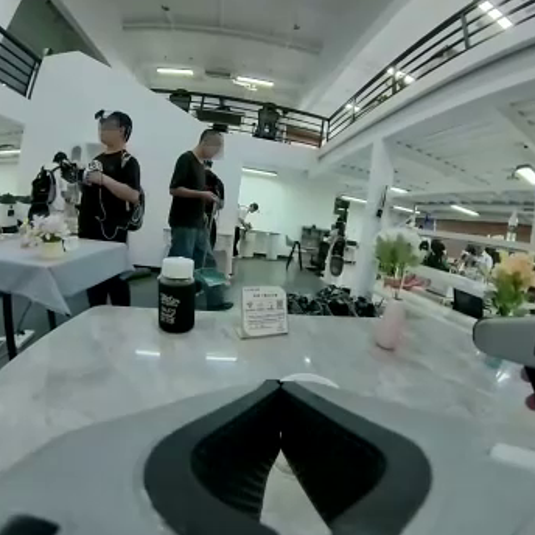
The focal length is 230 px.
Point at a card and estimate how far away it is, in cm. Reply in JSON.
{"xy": [263, 310], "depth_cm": 53.6}
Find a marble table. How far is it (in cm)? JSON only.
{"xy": [80, 339], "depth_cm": 37.1}
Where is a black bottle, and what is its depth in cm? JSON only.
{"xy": [178, 297], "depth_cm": 46.5}
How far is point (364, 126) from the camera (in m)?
3.164
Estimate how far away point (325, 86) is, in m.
4.582
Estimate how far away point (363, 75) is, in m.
4.112
